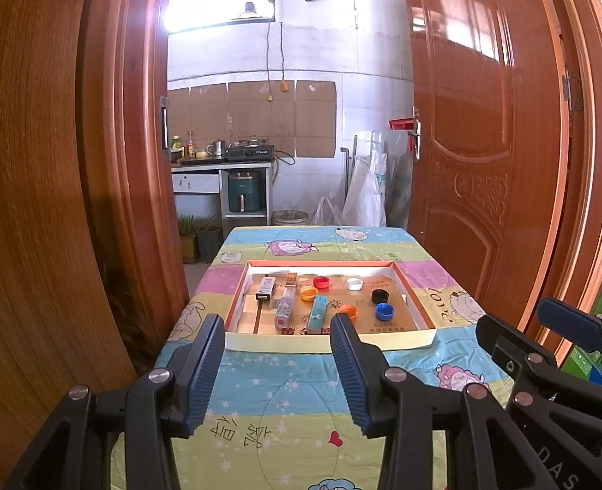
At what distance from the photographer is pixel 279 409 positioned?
0.916ft

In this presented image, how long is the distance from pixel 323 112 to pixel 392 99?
634 mm

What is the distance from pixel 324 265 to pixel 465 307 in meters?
0.294

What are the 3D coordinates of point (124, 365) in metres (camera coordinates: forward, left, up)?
(0.273, 0.211, -0.148)

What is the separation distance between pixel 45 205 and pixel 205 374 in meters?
0.207

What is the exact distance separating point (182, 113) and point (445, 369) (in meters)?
2.519

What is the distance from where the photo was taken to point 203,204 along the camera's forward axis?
2151 mm

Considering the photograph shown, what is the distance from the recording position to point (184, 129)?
7.065 feet

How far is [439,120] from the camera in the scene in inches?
37.92

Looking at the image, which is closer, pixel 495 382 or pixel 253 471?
pixel 253 471

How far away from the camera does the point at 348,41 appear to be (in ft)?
6.411

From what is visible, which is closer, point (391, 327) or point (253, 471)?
point (253, 471)

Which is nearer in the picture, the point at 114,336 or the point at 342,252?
the point at 114,336

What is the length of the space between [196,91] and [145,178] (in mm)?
2212

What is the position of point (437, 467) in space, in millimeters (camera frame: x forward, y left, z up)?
(194, -143, -220)

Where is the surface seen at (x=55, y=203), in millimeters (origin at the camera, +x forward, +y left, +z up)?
(173, 209, 36)

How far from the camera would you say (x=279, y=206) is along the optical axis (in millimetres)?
2343

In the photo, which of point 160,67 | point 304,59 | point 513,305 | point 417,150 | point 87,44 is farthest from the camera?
point 304,59

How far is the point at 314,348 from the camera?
36.2cm

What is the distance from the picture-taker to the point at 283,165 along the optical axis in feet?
7.380

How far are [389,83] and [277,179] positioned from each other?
1.314m

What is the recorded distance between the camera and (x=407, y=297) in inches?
18.58

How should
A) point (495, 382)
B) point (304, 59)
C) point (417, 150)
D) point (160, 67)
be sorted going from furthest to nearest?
point (304, 59) > point (417, 150) > point (160, 67) > point (495, 382)
